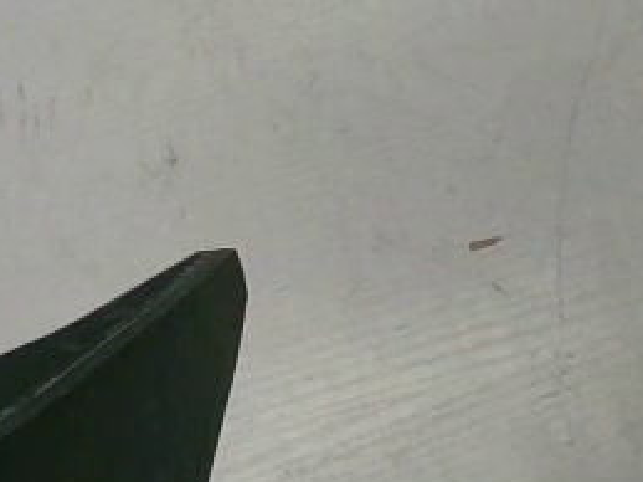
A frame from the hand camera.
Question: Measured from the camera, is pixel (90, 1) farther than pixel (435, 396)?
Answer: yes

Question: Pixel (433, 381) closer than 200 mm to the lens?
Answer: no

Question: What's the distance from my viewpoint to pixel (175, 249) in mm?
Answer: around 378 mm

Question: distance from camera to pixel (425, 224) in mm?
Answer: around 363 mm

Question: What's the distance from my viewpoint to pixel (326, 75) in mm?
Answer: around 382 mm

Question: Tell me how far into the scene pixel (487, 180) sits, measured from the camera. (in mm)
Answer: around 362 mm

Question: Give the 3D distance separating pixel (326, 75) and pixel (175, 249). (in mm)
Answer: around 87 mm

